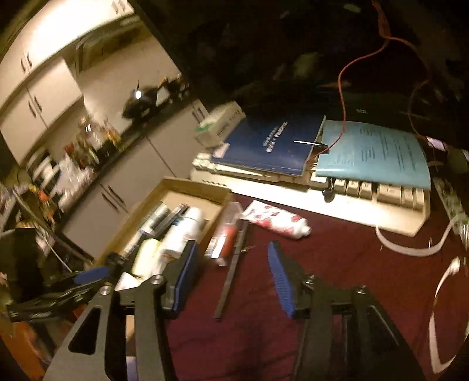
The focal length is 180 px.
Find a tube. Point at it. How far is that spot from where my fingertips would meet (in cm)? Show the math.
Where the fingertips would meet: pixel (235, 246), depth ≈ 12.9 cm
Tube: pixel (278, 223), depth ≈ 21.4 cm
Ahead = object depth − fingertip depth = 21.4 − 12.9 = 8.5 cm
Right of the fingertips ≈ 5.4 cm
Down from the fingertips ≈ -0.4 cm
Total distance = √(ahead² + right² + down²) = √(8.5² + 5.4² + (-0.4)²) = 10.1 cm
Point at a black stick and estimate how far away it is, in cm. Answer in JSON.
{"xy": [232, 273], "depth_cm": 20.4}
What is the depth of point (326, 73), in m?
0.198
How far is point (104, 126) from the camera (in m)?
0.963
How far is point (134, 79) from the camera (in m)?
1.110
